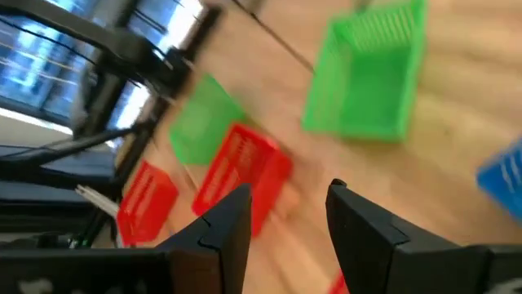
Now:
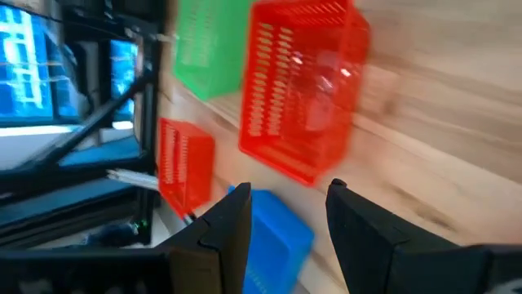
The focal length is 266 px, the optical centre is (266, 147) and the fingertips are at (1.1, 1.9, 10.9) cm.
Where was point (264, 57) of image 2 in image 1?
[232, 151]
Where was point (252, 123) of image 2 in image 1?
[208, 189]
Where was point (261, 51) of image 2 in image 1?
[231, 147]
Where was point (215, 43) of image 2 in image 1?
[205, 130]
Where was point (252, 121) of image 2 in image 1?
[209, 187]
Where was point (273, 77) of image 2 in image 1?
[233, 165]
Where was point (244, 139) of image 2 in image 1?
[198, 199]
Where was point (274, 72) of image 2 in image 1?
[235, 162]
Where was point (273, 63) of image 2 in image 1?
[236, 157]
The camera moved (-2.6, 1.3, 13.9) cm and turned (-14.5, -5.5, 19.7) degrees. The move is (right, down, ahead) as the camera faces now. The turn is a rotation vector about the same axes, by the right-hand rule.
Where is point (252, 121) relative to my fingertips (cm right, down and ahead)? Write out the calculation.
Same point in image 1: (209, 187)
Lens distortion: small, but there's too little parallax to triangulate reliably
Depth ≈ 29.6 cm
Right of the camera = (x − centre x) × depth / focal length = (252 − 266) × 29.6 / 266 = -1.6 cm
Down from the camera = (y − centre y) × depth / focal length = (121 − 147) × 29.6 / 266 = -2.9 cm
Offset = (right, down, depth) − fingertips = (-1.6, -2.9, 29.6) − (1.1, 1.9, 10.9) = (-2.7, -4.8, 18.7) cm
Between the fingers? no
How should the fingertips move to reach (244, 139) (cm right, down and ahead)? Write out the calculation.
Same point in image 1: (198, 199)
Lens distortion: small
With the camera's turn undone = (198, 199) rotated by (14.5, 5.5, -19.7) degrees = (235, 147)
Parallax in x = 235 − 244 = -9 px, too small to triangulate
Depth ≈ 29.3 cm
Right of the camera = (x − centre x) × depth / focal length = (244 − 266) × 29.3 / 266 = -2.4 cm
Down from the camera = (y − centre y) × depth / focal length = (139 − 147) × 29.3 / 266 = -0.9 cm
Offset = (right, down, depth) − fingertips = (-2.4, -0.9, 29.3) − (1.1, 1.9, 10.9) = (-3.5, -2.8, 18.4) cm
Between the fingers? no
